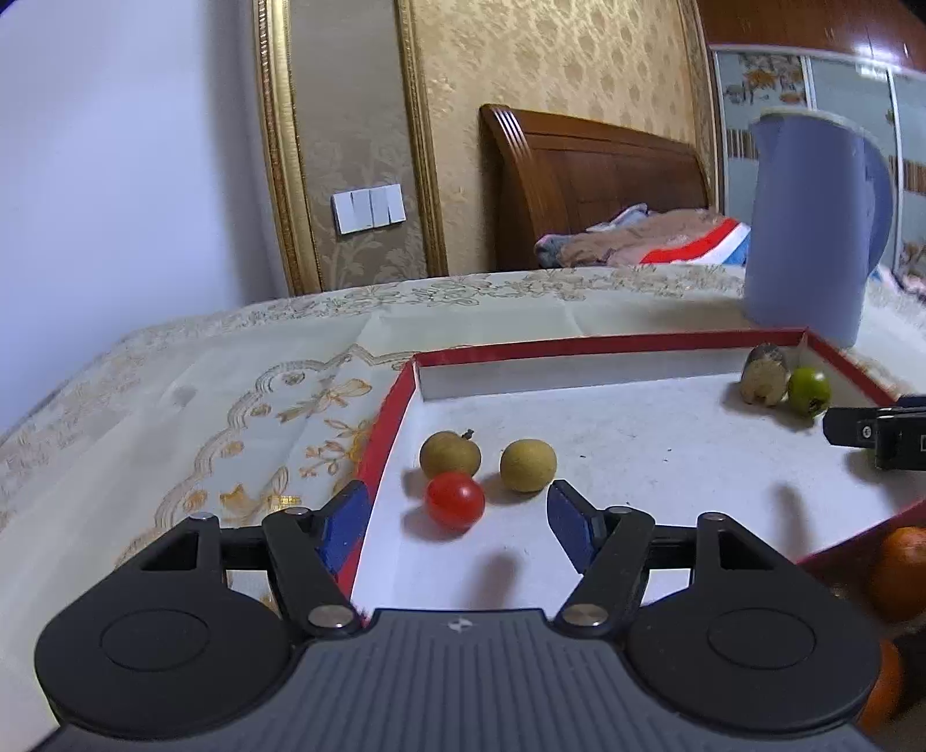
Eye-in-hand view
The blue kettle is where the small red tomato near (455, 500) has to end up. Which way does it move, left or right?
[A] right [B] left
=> [A] right
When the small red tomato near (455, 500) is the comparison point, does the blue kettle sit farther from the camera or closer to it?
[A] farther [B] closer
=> [A] farther
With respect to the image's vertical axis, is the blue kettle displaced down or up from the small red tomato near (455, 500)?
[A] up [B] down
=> [A] up
